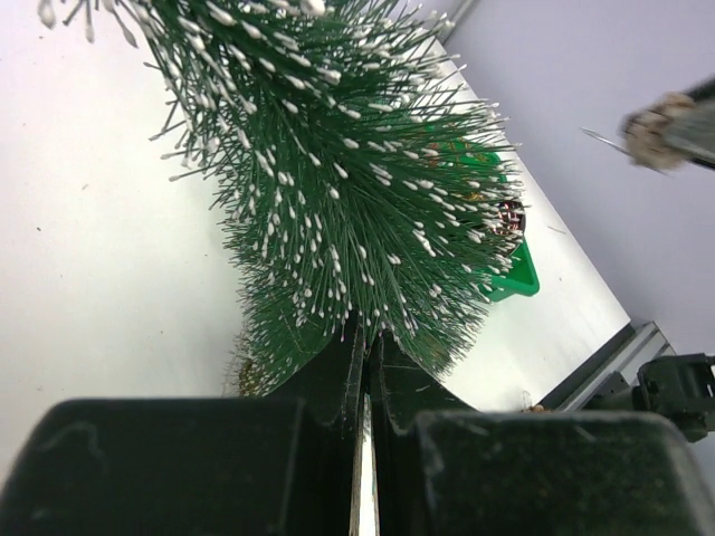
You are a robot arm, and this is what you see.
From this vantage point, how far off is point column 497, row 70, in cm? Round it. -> 89 centimeters
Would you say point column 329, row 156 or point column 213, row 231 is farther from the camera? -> Point column 213, row 231
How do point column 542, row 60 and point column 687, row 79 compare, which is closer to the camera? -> Point column 687, row 79
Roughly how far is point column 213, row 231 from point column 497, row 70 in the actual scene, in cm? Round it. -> 73 centimeters
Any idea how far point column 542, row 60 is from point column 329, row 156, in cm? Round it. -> 86 centimeters
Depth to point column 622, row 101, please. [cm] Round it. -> 74 centimeters
